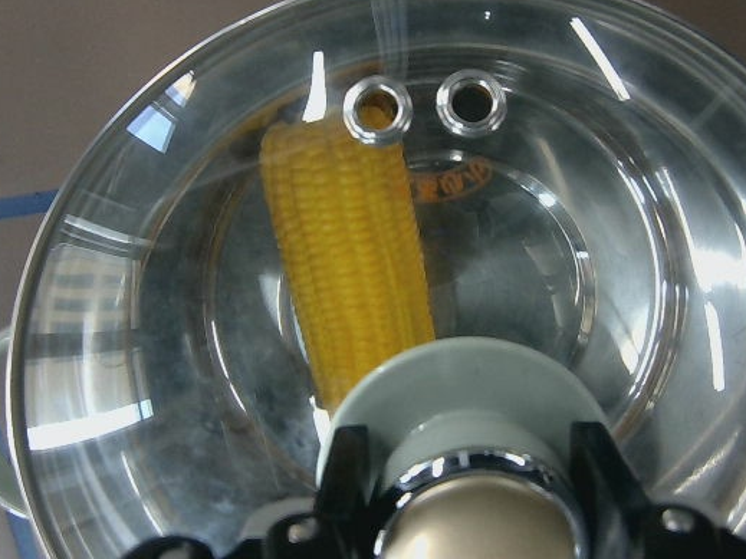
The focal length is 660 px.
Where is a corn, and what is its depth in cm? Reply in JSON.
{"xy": [337, 191], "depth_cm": 22.2}
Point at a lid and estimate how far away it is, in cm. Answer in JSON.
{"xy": [519, 157], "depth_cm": 27.6}
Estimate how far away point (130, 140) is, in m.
0.181
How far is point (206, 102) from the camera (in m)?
0.187
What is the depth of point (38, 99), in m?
0.305
